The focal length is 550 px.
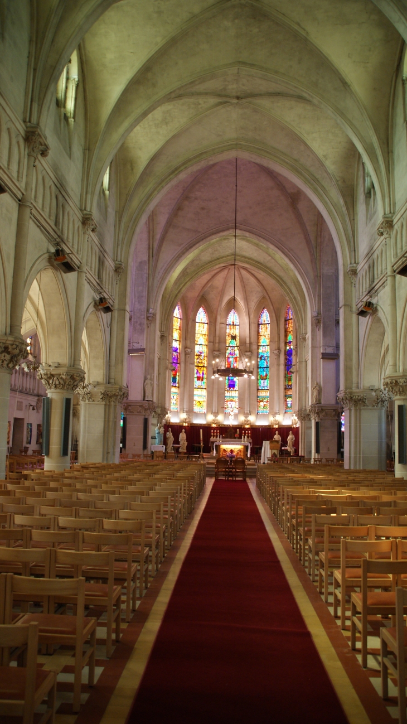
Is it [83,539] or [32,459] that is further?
[32,459]

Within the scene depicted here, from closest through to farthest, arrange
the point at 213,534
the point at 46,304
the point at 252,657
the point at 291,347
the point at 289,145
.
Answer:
the point at 252,657 < the point at 213,534 < the point at 46,304 < the point at 289,145 < the point at 291,347

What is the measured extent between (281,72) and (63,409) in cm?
1518

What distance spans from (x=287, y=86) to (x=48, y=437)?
16.1m

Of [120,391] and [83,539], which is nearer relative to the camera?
[83,539]

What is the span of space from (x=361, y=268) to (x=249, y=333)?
2631cm

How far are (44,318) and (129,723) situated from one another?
17345 millimetres

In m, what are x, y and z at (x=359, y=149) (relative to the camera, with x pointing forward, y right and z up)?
(20.30, 5.76, 7.81)

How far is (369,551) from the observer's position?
480 cm

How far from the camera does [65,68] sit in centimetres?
1844

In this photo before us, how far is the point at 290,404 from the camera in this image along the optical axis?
157 feet

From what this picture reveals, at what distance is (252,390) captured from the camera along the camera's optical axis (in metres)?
49.9

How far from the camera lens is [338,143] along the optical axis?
80.5ft

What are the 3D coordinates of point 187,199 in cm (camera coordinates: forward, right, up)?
(3484, -104, 1027)

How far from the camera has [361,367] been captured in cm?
2430

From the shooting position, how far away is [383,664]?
3930 mm

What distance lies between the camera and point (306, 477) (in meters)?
14.1

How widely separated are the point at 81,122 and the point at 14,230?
7.82m

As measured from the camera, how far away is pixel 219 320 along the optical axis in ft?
166

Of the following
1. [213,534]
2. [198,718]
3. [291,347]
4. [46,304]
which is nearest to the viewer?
[198,718]

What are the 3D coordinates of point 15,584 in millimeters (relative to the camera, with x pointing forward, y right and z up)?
(3391, -1153, -1369)

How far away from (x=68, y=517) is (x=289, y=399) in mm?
43020

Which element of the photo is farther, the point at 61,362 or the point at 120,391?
the point at 120,391
